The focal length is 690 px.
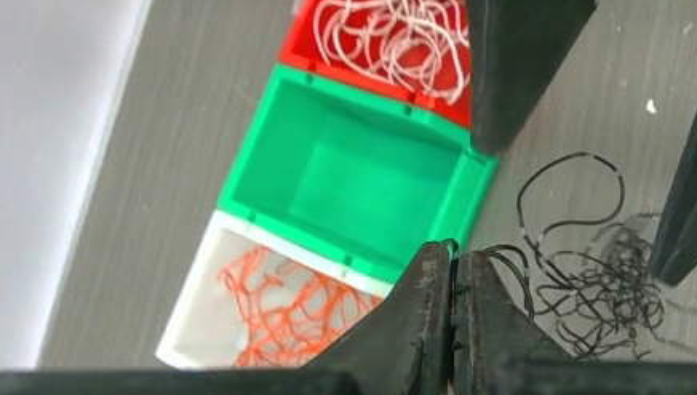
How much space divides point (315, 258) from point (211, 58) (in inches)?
10.95

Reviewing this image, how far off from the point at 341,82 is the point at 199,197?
0.213 metres

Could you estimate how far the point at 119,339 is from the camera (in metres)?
0.676

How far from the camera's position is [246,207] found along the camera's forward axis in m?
0.534

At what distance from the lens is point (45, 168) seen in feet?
2.316

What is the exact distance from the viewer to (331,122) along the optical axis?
599 millimetres

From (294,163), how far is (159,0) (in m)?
0.269

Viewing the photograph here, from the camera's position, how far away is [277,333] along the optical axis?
1.877ft

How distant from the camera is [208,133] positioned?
0.671m

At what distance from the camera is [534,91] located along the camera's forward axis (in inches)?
8.79

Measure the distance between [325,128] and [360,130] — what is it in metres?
0.033

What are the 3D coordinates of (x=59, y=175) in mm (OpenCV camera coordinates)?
(-274, -22, 719)

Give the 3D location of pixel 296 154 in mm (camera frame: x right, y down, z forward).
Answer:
(-40, -36, 589)

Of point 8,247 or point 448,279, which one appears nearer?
point 448,279

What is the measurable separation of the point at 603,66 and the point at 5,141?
1.724 feet

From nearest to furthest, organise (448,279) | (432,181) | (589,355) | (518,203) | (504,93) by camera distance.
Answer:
(448,279) < (504,93) < (589,355) < (518,203) < (432,181)

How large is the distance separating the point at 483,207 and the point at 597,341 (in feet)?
0.430

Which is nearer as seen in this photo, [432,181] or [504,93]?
[504,93]

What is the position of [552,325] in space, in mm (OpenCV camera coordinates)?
(148, 93, 487)

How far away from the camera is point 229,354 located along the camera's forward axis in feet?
1.838

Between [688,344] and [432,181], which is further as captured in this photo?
[432,181]

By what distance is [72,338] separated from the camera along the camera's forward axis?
0.703 metres

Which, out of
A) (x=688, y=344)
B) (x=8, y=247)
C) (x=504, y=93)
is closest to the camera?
(x=504, y=93)
